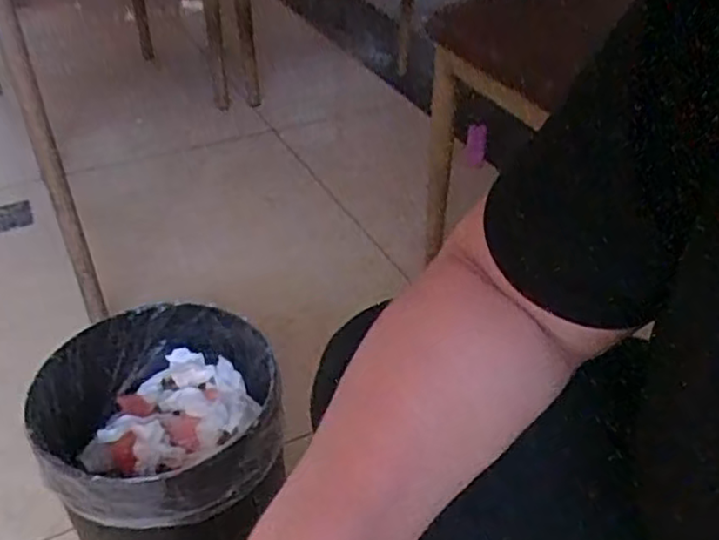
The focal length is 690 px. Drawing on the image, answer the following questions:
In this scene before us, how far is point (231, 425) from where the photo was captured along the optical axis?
0.64m

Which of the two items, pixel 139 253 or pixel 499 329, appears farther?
pixel 139 253

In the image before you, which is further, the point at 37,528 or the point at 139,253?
the point at 139,253

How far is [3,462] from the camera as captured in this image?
86.4cm

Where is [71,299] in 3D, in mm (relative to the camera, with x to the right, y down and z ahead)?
(-488, 50, 1176)

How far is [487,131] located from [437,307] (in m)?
0.73

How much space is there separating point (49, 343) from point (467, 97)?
29.93 inches

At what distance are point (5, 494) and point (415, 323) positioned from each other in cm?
71.2

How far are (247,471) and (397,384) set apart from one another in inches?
13.38

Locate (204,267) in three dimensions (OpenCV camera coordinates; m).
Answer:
(-0.296, -0.003, 1.318)

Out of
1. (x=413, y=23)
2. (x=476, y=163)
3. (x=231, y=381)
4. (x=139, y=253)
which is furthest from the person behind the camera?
(x=413, y=23)

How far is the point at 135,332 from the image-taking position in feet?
2.37

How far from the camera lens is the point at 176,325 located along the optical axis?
738mm

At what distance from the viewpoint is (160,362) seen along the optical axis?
76.3 cm

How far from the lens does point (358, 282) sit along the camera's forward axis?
1.36 m

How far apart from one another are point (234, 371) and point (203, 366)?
0.137ft

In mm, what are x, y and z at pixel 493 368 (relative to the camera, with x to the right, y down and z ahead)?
(65, 48, 327)

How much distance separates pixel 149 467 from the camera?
63.0 cm

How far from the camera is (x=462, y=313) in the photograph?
1.099ft

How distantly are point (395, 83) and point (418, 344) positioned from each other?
1.66 meters

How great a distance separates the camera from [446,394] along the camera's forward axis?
313mm

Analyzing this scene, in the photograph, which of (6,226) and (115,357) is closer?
(115,357)

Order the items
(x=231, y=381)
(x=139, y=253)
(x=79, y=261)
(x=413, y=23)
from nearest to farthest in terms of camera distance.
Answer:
1. (x=231, y=381)
2. (x=79, y=261)
3. (x=139, y=253)
4. (x=413, y=23)
